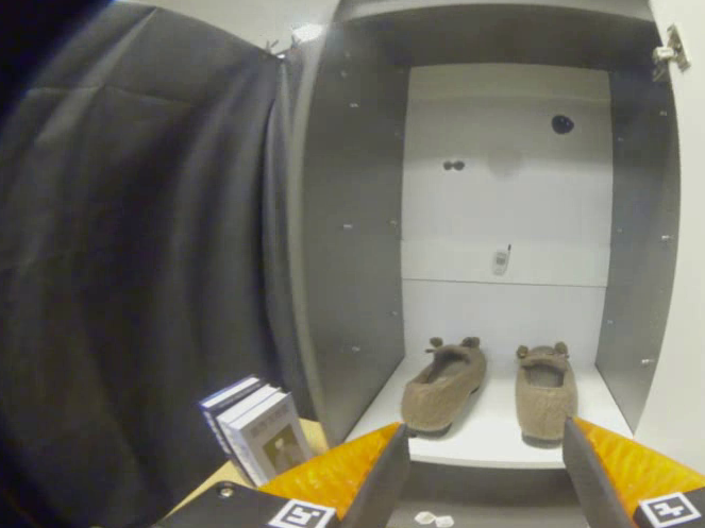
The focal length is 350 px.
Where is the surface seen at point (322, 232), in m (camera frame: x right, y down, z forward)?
(-0.032, -0.037, 0.363)

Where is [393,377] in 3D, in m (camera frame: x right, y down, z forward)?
(0.058, 0.208, 0.533)

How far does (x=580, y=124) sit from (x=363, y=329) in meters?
0.499

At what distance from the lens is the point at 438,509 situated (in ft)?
1.293

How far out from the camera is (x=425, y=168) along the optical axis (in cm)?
56.7

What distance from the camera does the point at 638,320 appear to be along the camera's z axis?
30.3 cm

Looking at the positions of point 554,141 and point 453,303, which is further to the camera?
point 453,303

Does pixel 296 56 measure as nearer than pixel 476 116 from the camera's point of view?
No

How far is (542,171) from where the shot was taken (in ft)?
1.574

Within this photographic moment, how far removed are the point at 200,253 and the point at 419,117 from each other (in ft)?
2.313

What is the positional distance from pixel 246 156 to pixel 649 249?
106.5 cm

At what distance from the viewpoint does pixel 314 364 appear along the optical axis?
1.131 ft

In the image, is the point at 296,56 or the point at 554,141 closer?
the point at 554,141

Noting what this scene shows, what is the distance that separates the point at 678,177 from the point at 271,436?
75.1 centimetres

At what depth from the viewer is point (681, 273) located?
20.6cm

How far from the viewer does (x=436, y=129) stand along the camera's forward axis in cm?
55.1

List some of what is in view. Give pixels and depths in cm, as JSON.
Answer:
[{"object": "cabinet", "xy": [347, 213], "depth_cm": 41.2}]

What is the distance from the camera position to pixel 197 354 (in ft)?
2.947
